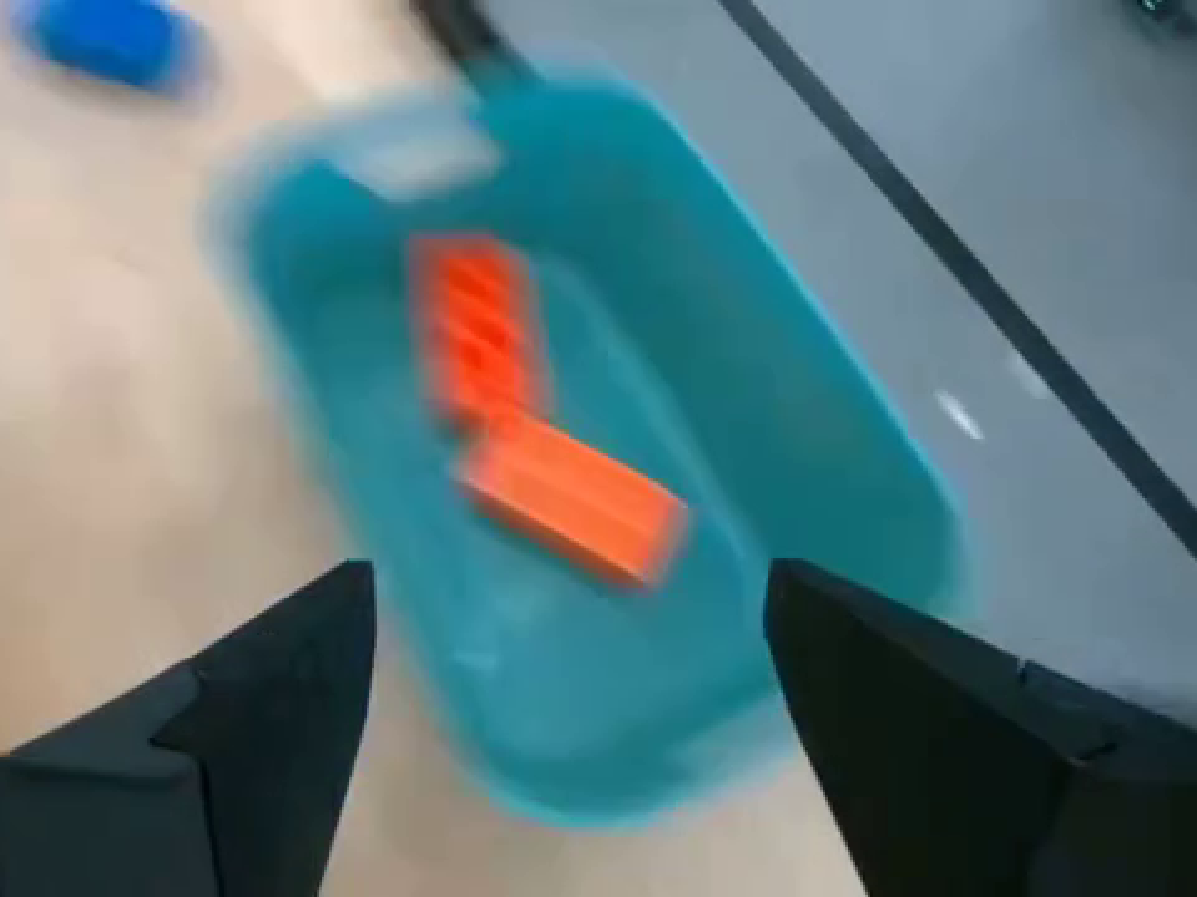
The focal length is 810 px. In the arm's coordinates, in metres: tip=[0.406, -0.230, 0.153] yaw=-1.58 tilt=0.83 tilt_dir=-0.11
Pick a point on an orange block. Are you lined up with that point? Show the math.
Orange block: pixel (564, 494)
Where the gripper would land if it went straight down: (476, 734)
Error right in the image ≈ 0.026 m
Error up in the image ≈ 0.070 m
Image right, in the arm's axes = (cos(yaw), sin(yaw)) = (cos(-1.58), sin(-1.58)) = (-0.009, -1.000)
Image up, in the arm's axes = (-sin(yaw), cos(yaw)) = (1.000, -0.009)
Move = error right × image right + error up × image up = 0.026 × (-0.009, -1.000) + 0.070 × (1.000, -0.009) = (0.070, -0.027) m
New position = tip + move = (0.406, -0.230) + (0.070, -0.027) = (0.476, -0.257) m
Distance to move = √(0.070² + (-0.027)²) = 0.075 m
Lined up (within 0.02 m)? 0.075 ≥ 0.02, so no
